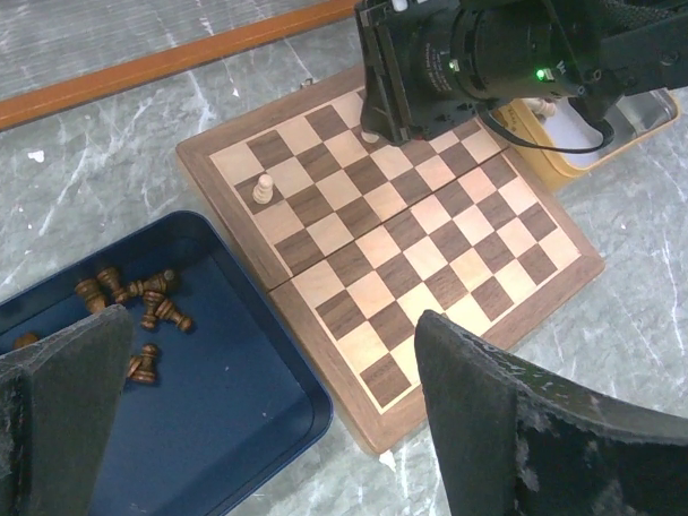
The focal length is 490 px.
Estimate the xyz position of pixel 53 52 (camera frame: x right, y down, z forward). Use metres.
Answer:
(-0.256, -0.181, 0.403)

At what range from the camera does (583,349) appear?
472mm

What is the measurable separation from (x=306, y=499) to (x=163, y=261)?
0.680 feet

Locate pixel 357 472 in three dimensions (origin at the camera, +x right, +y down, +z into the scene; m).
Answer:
(0.009, 0.162, 0.370)

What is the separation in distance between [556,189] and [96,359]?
1.561 feet

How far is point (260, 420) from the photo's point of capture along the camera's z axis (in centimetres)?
35.6

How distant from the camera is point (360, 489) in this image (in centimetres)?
36.7

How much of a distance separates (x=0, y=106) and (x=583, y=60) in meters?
0.400

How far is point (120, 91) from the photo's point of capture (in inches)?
16.08

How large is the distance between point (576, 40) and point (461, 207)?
8.83 inches

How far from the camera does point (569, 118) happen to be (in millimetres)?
568

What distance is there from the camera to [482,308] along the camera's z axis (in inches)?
16.69

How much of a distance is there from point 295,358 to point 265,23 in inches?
12.37

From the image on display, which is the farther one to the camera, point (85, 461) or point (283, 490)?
point (283, 490)

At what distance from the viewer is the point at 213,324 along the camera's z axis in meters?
0.368

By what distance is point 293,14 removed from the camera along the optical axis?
0.470 m

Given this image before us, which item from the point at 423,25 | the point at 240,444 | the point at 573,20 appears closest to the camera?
the point at 573,20

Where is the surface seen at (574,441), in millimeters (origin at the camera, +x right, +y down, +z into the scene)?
(31, 25, 69)

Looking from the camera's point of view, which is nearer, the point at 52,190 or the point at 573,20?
the point at 573,20

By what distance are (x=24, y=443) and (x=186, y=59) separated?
1.317 ft

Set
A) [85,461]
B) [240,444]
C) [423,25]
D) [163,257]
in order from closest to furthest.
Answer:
[85,461], [423,25], [240,444], [163,257]

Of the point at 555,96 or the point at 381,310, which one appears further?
the point at 381,310

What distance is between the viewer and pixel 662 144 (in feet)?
1.987
